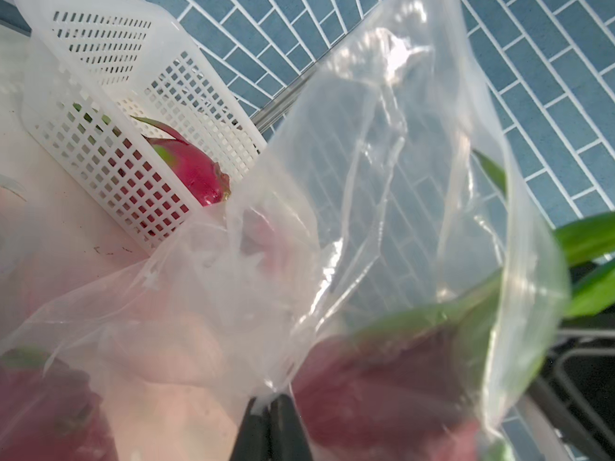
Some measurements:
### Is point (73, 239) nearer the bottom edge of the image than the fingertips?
no

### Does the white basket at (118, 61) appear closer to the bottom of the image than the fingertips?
no

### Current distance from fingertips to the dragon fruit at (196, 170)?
about 22.8 centimetres

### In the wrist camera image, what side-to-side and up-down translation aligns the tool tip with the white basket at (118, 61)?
17.8 centimetres left, 8.0 centimetres up

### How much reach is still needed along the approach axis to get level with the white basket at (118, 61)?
about 35.0 centimetres

